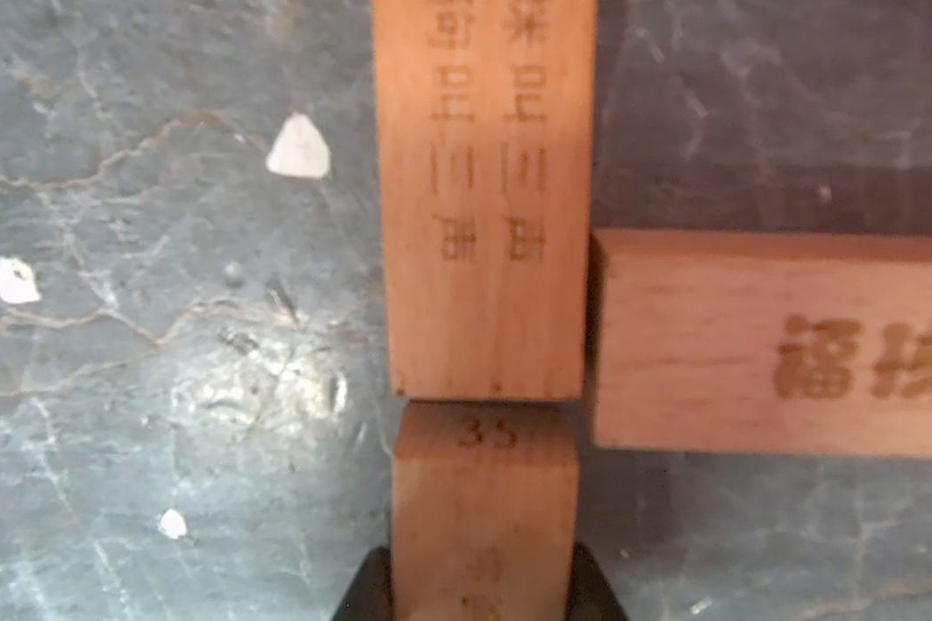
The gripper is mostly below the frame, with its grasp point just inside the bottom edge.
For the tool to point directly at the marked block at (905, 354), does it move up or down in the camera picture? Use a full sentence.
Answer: To be aimed dead at the marked block at (905, 354), I should move in my camera view up.
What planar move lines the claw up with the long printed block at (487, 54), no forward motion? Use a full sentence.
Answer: The end effector points straight at the long printed block at (487, 54) after shifting 0.1 centimeters to the right and 7.7 centimeters up.
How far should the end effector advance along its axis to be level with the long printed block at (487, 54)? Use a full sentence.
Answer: Depth-wise, along the approach, the long printed block at (487, 54) lies in front of the fingers by 0.6 centimeters.
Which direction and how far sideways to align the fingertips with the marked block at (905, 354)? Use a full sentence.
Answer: The arm's lateral step to align the jaws with the marked block at (905, 354) is 5.3 centimeters to the right.
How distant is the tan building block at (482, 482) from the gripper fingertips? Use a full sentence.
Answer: From the fingertips, the distance to the tan building block at (482, 482) comes to 2.8 centimeters.
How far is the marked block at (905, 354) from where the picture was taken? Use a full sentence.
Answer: Relative to the camera, the marked block at (905, 354) sits at a depth of 7.3 centimeters.
